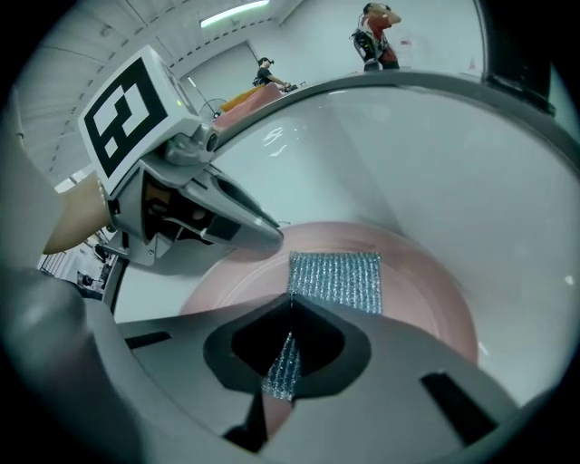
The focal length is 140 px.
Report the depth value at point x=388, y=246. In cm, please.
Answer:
11.5
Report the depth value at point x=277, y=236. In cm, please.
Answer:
12.7
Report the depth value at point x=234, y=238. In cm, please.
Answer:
10.6
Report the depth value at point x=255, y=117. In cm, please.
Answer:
15.2
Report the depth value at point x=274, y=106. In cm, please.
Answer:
14.7
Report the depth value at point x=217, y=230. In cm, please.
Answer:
9.8
